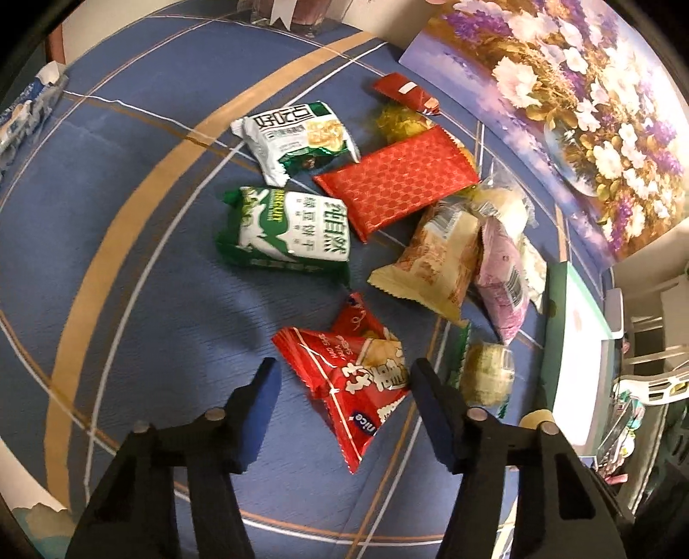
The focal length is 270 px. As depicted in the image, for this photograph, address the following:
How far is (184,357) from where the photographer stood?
0.126m

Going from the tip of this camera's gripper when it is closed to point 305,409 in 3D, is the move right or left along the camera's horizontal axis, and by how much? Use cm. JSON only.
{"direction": "left", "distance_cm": 2.2}

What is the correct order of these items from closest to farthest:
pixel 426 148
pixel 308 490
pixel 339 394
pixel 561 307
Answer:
pixel 339 394
pixel 308 490
pixel 426 148
pixel 561 307

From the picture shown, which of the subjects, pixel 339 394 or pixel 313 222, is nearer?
pixel 339 394

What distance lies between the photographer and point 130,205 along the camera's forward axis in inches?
5.00

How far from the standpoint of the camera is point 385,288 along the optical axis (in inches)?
6.36

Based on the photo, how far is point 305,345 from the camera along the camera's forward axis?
0.110m

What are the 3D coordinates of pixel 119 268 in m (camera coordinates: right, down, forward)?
(-0.138, -0.016, 0.119)

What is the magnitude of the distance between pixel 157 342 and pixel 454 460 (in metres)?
0.152

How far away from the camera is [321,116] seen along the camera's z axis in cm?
15.8

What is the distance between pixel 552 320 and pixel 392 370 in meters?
0.250

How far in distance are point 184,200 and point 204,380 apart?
0.374 feet

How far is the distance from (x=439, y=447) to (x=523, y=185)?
15.19 inches

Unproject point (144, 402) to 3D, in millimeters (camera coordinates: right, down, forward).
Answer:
(-114, 62, 110)

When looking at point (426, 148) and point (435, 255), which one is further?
point (426, 148)

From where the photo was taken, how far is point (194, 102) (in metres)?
0.156

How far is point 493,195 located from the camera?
0.647 feet

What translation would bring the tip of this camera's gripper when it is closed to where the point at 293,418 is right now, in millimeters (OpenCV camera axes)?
(-29, 37, 9)

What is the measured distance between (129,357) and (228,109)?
201 millimetres

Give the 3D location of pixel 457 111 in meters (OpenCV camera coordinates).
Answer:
(0.162, -0.262, 0.283)

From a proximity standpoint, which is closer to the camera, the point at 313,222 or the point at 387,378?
the point at 387,378

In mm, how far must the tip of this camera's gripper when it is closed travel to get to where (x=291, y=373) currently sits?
35

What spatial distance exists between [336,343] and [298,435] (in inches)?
2.74

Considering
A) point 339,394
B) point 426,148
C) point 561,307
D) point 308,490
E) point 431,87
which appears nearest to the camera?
point 339,394

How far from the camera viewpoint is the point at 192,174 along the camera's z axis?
5.78 inches

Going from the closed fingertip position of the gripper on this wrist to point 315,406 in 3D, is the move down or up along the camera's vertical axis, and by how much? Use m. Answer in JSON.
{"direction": "down", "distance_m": 0.032}

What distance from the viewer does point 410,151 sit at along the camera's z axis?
0.177 m
